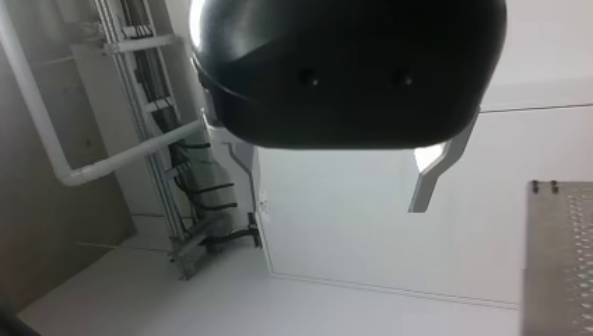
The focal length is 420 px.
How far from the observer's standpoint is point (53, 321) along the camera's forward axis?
188.4 cm

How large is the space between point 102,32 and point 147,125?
39.3 centimetres

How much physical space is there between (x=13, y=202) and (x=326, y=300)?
155.6cm

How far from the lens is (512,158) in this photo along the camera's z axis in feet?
4.11

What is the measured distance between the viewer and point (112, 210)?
2504mm

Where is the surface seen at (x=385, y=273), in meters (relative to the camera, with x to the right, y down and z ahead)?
(0.319, 0.351, 1.613)

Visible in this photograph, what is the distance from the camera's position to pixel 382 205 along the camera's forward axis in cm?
149.7

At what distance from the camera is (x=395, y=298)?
5.243 ft

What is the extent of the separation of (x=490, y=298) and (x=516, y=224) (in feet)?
0.99

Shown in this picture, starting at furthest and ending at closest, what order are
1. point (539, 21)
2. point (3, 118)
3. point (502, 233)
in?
1. point (3, 118)
2. point (502, 233)
3. point (539, 21)

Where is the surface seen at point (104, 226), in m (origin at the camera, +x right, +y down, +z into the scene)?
(-1.134, 0.258, 2.453)

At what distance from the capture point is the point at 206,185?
6.749ft

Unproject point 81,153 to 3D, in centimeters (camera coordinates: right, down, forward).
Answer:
(-119.9, -15.2, 233.1)

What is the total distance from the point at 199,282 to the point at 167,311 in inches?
8.11

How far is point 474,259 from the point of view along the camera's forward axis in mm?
1431

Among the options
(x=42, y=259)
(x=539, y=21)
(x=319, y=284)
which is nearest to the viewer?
(x=539, y=21)

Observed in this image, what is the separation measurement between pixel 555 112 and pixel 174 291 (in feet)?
5.35

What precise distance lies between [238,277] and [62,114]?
1.28m

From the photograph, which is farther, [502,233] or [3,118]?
[3,118]

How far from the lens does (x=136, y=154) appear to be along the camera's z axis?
5.269 ft

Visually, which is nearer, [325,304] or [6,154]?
[325,304]

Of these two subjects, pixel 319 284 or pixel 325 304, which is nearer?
pixel 325 304

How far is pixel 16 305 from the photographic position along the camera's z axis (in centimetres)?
202.8
